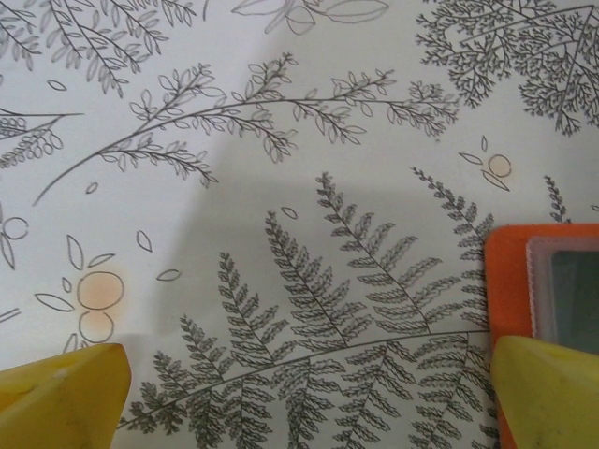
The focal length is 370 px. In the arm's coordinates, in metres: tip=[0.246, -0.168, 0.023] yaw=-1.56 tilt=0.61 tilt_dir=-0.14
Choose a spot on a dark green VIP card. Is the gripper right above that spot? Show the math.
Dark green VIP card: pixel (575, 268)
Spot straight below the gripper: (305, 350)
Offset right in the image: about 0.077 m
Offset up in the image: about 0.022 m
Image right, in the arm's axes = (cos(yaw), sin(yaw)) = (cos(-1.56), sin(-1.56)) = (0.011, -1.000)
Image up, in the arm's axes = (-sin(yaw), cos(yaw)) = (1.000, 0.011)
Move = offset right * image right + offset up * image up = 0.077 * (0.011, -1.000) + 0.022 * (1.000, 0.011) = (0.023, -0.077) m
Goal = tip + move = (0.246, -0.168) + (0.023, -0.077) = (0.269, -0.245) m
Distance to move = sqrt(0.023^2 + (-0.077)^2) = 0.080 m
Lined up (within 0.02 m)? 0.080 >= 0.02, so no
